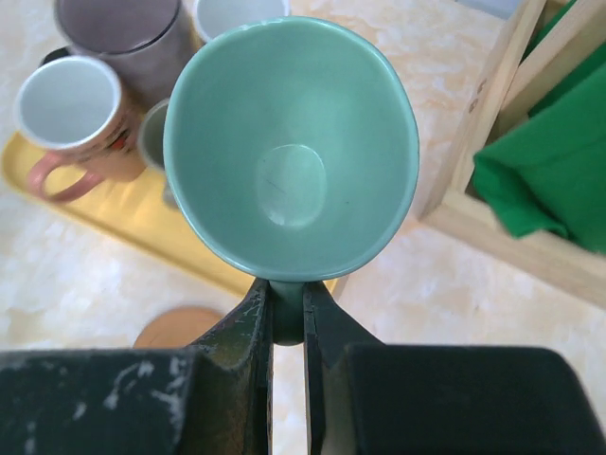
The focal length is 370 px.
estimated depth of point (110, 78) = 246 millimeters
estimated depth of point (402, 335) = 296 millimeters
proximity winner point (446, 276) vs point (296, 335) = point (296, 335)
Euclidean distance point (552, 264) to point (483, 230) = 57 millimeters
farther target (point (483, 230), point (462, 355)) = point (483, 230)
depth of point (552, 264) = 275 millimeters
